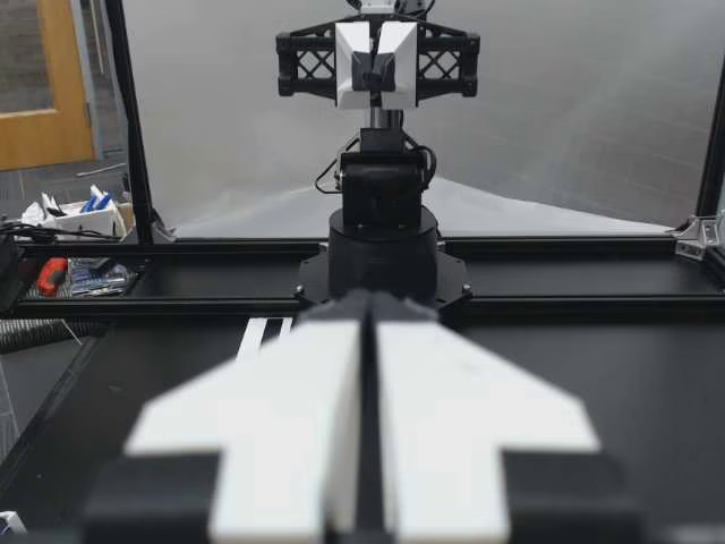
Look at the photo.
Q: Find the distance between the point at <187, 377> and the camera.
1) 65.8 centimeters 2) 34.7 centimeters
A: 1
